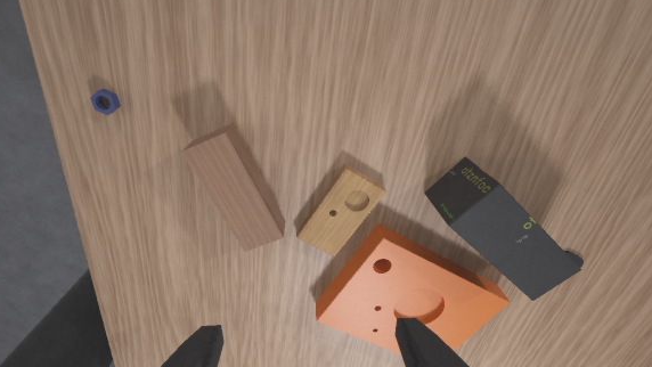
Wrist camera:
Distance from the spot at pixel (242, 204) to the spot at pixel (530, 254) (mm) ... 191
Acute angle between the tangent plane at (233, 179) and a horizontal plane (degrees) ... 0
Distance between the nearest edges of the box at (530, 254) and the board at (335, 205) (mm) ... 31
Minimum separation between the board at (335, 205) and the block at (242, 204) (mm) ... 12
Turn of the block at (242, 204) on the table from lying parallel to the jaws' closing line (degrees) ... 68
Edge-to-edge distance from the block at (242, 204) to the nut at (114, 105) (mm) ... 47
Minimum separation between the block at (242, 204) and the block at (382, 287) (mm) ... 63
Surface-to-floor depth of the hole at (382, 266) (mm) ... 13
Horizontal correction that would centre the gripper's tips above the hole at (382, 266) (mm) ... 74
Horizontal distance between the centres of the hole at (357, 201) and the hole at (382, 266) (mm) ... 54
